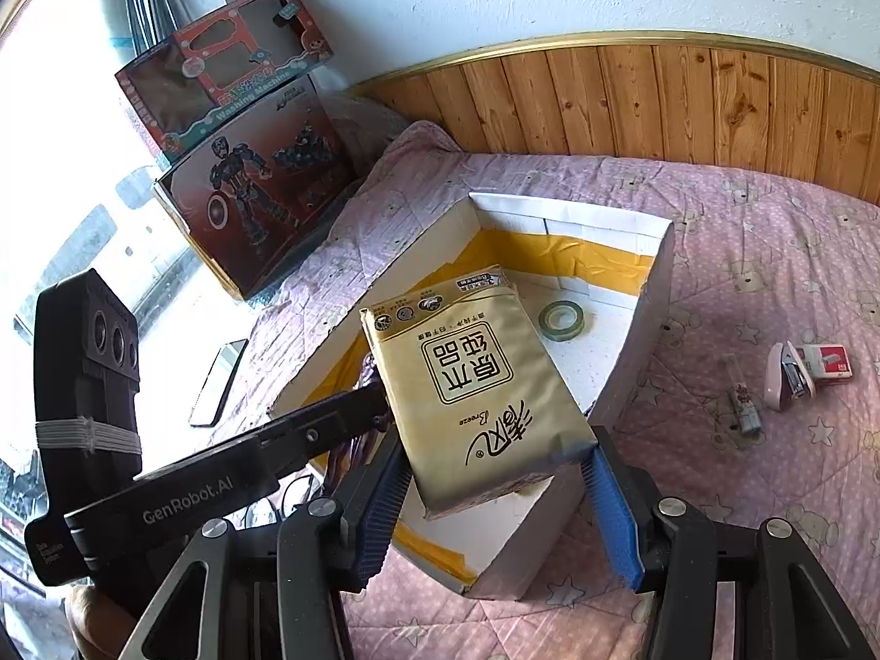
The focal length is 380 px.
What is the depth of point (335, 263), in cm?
63.0
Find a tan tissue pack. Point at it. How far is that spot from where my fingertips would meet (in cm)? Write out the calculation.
Where the fingertips would meet: at (499, 438), depth ≈ 12.9 cm
Tan tissue pack: at (488, 416), depth ≈ 10.5 cm
Ahead = object depth - fingertip depth = 10.5 - 12.9 = -2.4 cm
Right of the fingertips ≈ -0.4 cm
Down from the fingertips ≈ -1.3 cm
Total distance = sqrt(ahead^2 + right^2 + down^2) = sqrt((-2.4)^2 + (-0.4)^2 + (-1.3)^2) = 2.8 cm
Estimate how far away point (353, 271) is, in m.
0.596
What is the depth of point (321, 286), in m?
0.597
